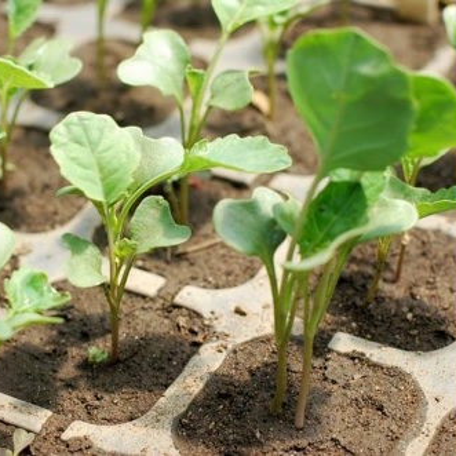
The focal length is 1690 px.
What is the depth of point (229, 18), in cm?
53.2
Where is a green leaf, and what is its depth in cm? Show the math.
Location: (350, 99)
Edge pixels: (316, 32), (385, 167)
Size in the image = √((385 − 316)² + (167 − 32)²) = 152 px
Actual size ≈ 3.8 cm
Depth = focal length × actual size ÷ size in the image = 1690 × 3.8 ÷ 152 = 42.2 cm
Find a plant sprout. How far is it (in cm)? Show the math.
Location: (338, 186)
Edge pixels: (272, 409), (368, 37)
Size in the image = √((368 − 272)² + (409 − 37)²) = 384 px
Actual size ≈ 10.1 cm
Depth = focal length × actual size ÷ size in the image = 1690 × 10.1 ÷ 384 = 44.5 cm
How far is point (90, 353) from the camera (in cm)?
53.3
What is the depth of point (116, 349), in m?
0.528
